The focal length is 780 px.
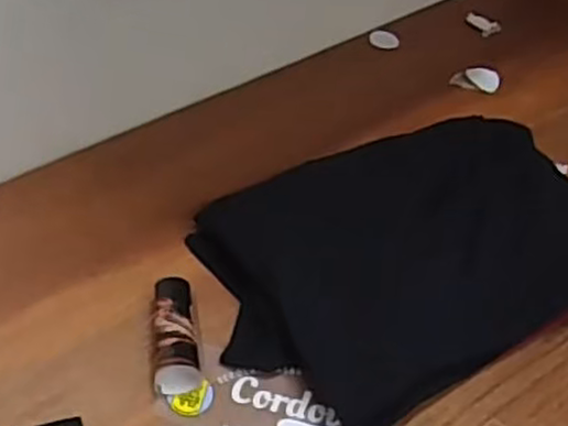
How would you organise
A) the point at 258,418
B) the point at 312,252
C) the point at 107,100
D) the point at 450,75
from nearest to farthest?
1. the point at 258,418
2. the point at 312,252
3. the point at 107,100
4. the point at 450,75

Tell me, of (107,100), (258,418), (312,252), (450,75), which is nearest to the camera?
(258,418)

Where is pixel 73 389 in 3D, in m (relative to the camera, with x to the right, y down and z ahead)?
(-0.237, 0.198, 0.870)

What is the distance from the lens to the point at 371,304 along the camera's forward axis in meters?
0.979

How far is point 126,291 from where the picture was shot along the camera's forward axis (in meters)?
0.978

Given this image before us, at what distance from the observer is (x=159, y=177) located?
1.139 metres

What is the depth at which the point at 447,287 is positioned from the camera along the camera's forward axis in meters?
1.031

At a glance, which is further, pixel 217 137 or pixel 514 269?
pixel 217 137

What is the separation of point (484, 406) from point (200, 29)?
708mm

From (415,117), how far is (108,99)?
49.8 centimetres

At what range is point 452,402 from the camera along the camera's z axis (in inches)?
36.11

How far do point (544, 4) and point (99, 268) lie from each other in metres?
1.106

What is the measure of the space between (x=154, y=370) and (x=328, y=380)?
0.652ft

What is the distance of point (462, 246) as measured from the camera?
1.076 m

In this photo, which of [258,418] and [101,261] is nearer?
[258,418]

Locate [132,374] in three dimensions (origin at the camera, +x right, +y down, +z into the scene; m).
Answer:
(-0.175, 0.187, 0.893)

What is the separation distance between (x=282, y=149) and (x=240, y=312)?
1.064 ft

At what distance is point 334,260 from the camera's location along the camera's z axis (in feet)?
3.290

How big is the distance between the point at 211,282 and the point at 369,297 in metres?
0.202

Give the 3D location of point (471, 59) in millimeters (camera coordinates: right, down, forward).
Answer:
(349, -285, 1453)

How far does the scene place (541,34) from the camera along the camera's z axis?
1535mm

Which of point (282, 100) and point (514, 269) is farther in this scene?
point (282, 100)

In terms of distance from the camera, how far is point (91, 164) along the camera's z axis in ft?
3.810
